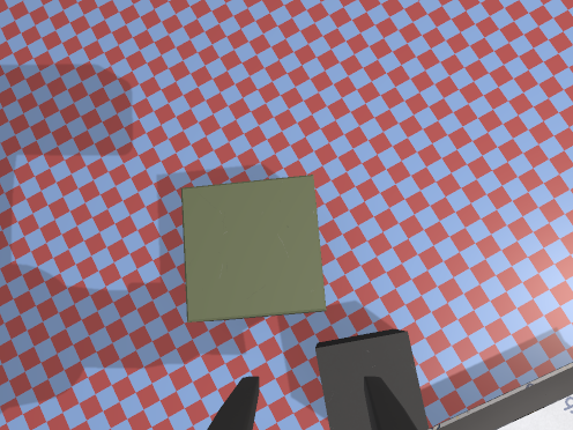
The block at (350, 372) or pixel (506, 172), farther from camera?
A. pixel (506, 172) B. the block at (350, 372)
A. pixel (506, 172)
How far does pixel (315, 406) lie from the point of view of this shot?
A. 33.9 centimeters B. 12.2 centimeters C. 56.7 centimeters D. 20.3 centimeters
D. 20.3 centimeters
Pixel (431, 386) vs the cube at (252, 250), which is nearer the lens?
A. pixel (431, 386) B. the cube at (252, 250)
B. the cube at (252, 250)
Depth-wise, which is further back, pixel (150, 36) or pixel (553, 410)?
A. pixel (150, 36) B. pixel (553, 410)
A. pixel (150, 36)
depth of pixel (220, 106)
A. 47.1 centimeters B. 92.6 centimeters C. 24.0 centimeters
C. 24.0 centimeters
